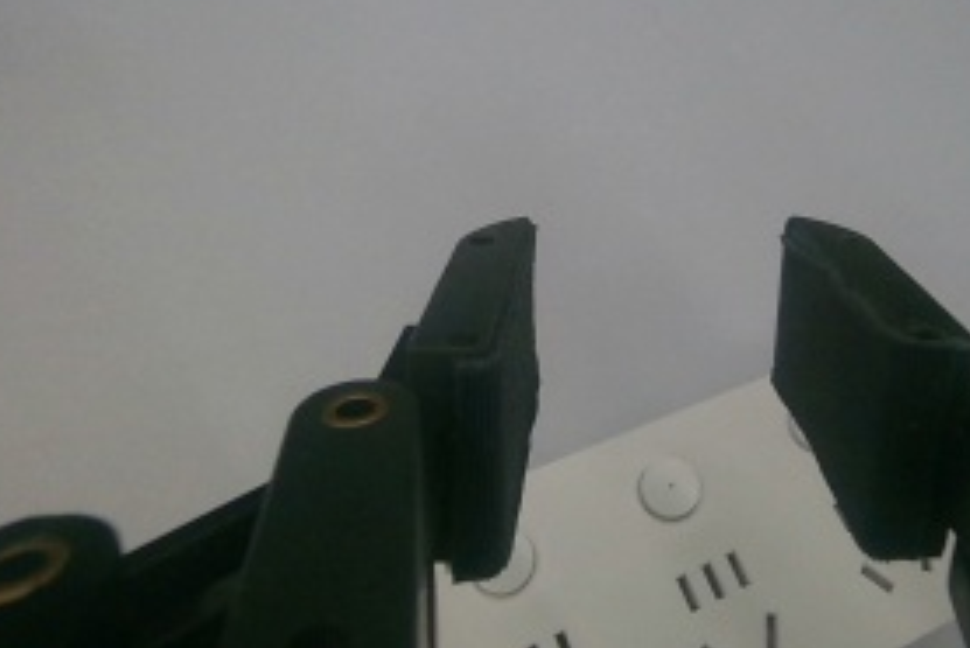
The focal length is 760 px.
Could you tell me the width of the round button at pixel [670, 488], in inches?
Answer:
0.6
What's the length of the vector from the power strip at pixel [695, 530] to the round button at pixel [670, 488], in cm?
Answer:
1.1
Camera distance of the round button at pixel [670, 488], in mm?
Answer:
179
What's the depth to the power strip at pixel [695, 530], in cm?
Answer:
17.5
